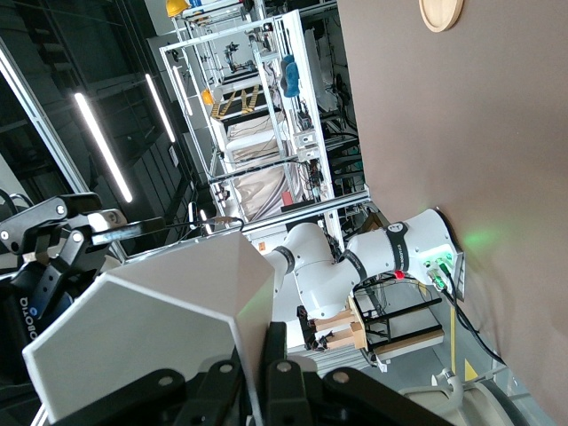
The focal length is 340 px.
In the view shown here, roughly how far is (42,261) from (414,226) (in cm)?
79.8

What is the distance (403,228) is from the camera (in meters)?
0.886

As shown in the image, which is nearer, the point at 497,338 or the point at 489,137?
the point at 489,137

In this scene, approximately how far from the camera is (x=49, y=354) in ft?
0.415

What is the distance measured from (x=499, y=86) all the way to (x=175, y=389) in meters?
0.646

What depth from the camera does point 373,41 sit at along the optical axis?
1048 millimetres

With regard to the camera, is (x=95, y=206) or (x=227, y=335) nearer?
(x=227, y=335)

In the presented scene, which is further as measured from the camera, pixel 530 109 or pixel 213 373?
pixel 530 109

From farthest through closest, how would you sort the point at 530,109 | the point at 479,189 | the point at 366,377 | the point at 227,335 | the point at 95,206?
the point at 479,189
the point at 530,109
the point at 95,206
the point at 227,335
the point at 366,377

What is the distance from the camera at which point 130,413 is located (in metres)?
0.095

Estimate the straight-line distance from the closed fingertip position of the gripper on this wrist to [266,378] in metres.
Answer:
0.048

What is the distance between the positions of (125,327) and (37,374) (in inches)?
1.45

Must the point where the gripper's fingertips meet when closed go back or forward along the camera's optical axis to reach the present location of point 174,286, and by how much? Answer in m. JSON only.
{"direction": "back", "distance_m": 0.029}

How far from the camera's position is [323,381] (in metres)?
0.111

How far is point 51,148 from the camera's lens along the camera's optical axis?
4.312 feet

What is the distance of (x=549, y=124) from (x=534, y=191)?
0.369 ft

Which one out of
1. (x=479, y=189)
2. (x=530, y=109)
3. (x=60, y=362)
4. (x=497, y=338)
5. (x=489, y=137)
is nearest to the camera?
(x=60, y=362)

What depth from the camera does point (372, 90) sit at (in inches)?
46.42

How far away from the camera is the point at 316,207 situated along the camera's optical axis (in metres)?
1.714

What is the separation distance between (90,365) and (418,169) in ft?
3.176

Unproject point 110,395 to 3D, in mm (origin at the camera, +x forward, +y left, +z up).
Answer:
(102, 53, -54)

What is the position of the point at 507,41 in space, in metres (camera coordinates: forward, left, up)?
(0.512, -0.333, 0.261)

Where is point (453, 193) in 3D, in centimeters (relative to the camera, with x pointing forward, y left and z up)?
(80.4, -39.4, 4.8)

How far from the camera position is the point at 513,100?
53.2 centimetres

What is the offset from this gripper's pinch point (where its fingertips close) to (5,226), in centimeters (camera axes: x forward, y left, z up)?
(12.5, 22.7, 4.9)

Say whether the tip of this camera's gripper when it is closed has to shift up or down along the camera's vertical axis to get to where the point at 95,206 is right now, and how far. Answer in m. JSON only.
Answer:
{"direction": "up", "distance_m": 0.067}

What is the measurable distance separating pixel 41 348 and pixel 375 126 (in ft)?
4.096
